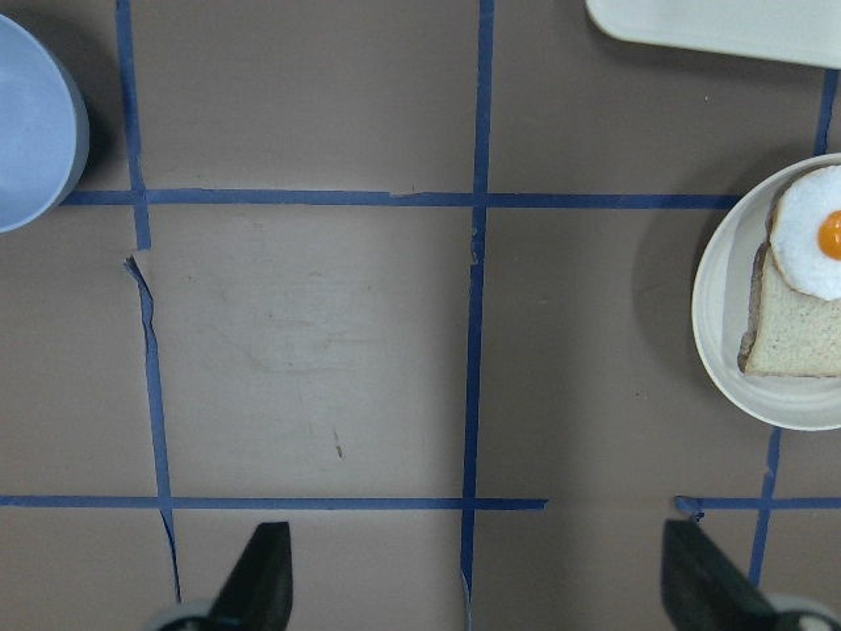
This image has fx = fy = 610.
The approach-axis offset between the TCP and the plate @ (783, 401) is 30 centimetres.
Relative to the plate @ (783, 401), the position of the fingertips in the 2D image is lower.
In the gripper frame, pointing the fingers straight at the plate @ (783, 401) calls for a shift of 26 centimetres right and 4 centimetres down.
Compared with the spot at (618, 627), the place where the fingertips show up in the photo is higher.
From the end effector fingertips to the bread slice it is 38 centimetres.
